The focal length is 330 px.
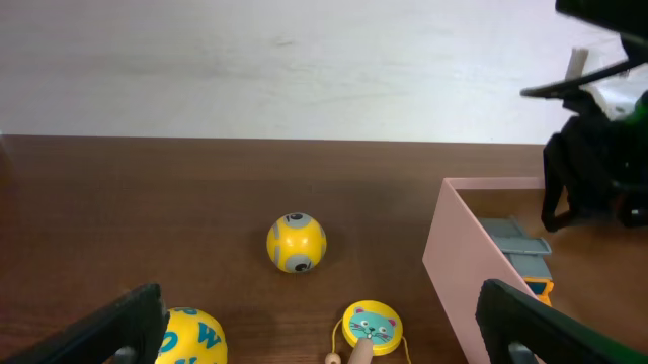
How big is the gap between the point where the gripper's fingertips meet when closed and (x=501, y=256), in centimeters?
17.4

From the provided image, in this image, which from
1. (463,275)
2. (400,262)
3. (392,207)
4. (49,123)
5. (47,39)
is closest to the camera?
(463,275)

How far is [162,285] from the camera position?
1.017ft

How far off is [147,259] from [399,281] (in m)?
0.26

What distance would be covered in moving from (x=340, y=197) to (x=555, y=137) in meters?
0.27

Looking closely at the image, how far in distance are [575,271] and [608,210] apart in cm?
16.8

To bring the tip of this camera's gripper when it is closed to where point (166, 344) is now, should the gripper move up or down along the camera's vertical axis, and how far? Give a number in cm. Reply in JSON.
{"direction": "down", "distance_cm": 6.3}

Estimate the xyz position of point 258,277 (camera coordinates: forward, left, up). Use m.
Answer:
(0.326, 0.066, -0.094)

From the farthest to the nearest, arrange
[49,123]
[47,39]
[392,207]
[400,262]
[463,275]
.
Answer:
[49,123], [47,39], [392,207], [400,262], [463,275]

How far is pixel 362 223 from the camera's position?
1.342 ft

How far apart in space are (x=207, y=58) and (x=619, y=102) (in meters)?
0.53

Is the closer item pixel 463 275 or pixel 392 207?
pixel 463 275

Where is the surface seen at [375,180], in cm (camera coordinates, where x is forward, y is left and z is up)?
(50.4, -7.6, 0.4)

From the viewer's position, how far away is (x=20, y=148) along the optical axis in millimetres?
543

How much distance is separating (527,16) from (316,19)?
13.65 inches

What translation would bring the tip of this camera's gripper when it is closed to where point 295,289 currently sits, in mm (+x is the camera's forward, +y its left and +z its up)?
(219, 28, -68)

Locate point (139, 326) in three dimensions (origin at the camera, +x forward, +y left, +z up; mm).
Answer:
(82, 47, -36)

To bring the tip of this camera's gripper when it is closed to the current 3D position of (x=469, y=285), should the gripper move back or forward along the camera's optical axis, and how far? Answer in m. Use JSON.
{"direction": "forward", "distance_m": 0.162}

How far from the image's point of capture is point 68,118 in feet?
1.90

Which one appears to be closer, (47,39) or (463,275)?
(463,275)

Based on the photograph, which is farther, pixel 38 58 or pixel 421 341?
pixel 38 58

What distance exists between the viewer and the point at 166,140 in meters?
0.59

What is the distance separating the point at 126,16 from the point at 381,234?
50.7 centimetres

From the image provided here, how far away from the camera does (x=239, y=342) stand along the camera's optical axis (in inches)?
10.43

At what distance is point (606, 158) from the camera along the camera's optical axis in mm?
214

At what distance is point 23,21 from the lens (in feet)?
1.65

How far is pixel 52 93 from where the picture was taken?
55.5 centimetres
